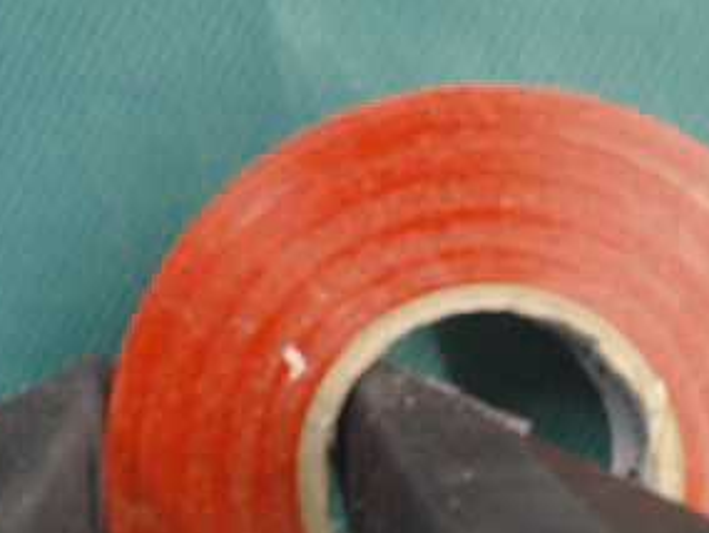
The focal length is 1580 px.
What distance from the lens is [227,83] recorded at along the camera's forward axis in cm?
16.5

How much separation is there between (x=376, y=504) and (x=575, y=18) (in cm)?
6.1

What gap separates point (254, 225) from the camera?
141 mm

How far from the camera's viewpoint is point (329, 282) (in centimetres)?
14.0

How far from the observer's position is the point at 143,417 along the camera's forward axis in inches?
5.55

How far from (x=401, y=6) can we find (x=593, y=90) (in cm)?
2.2

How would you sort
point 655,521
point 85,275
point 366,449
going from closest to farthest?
point 655,521
point 366,449
point 85,275

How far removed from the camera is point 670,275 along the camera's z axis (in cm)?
14.1

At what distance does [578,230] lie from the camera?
14.0 cm

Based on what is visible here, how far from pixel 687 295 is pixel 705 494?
0.017 metres

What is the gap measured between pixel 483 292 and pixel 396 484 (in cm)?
2.3

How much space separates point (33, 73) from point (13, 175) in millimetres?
11

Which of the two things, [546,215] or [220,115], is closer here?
[546,215]

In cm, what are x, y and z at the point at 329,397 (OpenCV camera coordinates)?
(-0.2, 1.2, 14.1)

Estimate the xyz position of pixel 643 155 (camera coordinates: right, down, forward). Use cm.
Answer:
(2.5, -1.0, 14.1)

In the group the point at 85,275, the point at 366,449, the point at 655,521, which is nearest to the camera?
the point at 655,521

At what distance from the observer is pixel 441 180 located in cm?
14.1

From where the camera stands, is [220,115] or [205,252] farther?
[220,115]

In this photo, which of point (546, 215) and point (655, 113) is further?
point (655, 113)

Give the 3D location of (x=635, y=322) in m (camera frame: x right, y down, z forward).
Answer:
(0.024, 0.005, 0.140)

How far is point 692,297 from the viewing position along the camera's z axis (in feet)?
0.461

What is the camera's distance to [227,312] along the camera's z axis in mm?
141

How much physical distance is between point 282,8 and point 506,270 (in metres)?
0.042
